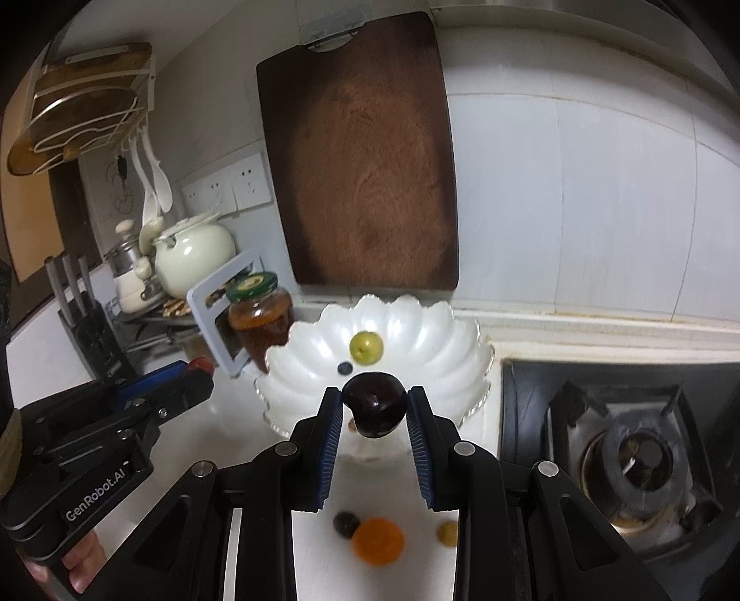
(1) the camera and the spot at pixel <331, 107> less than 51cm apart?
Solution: Yes
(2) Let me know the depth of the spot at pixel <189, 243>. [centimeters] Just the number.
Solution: 38.0
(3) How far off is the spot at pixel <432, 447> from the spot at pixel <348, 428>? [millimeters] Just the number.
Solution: 254
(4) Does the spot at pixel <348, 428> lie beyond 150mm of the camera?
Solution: Yes
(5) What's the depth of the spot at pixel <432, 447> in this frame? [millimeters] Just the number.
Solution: 78
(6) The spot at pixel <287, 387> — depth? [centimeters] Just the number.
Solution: 35.1
